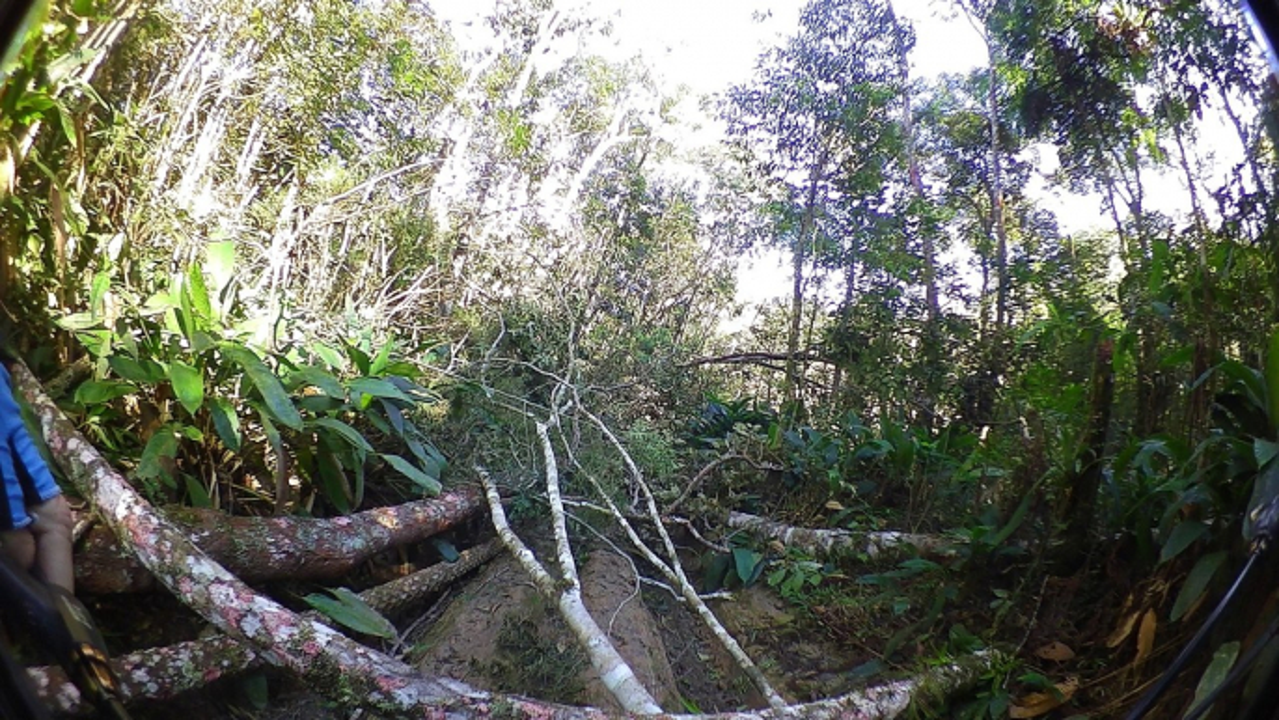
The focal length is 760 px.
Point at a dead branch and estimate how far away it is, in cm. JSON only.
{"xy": [278, 543], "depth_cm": 337.3}
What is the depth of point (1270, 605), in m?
1.44
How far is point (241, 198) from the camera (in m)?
3.87
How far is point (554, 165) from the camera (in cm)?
484.1
